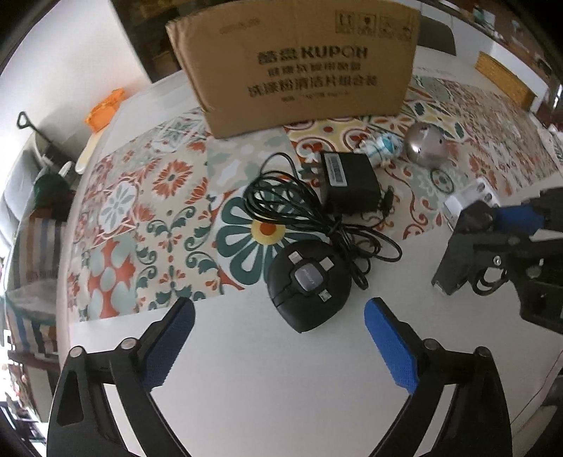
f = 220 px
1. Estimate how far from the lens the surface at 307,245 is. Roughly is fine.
I'd estimate 14 cm.
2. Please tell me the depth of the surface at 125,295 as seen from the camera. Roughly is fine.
Roughly 17 cm from the viewpoint.
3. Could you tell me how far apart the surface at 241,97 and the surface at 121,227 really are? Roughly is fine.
Best guess: 19 cm.
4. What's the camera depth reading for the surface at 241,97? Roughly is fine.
Somewhere near 18 cm.
